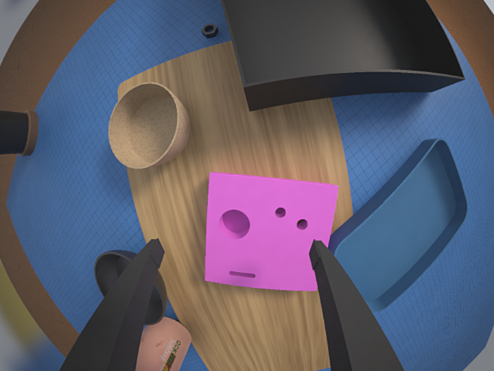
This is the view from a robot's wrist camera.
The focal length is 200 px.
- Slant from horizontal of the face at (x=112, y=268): 58°
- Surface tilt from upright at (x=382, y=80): 0°
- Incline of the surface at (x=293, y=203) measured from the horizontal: 0°
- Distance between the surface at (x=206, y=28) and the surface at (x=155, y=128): 127 mm
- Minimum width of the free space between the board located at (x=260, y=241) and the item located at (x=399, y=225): 6 mm
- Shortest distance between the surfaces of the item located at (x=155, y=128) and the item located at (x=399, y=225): 169 mm
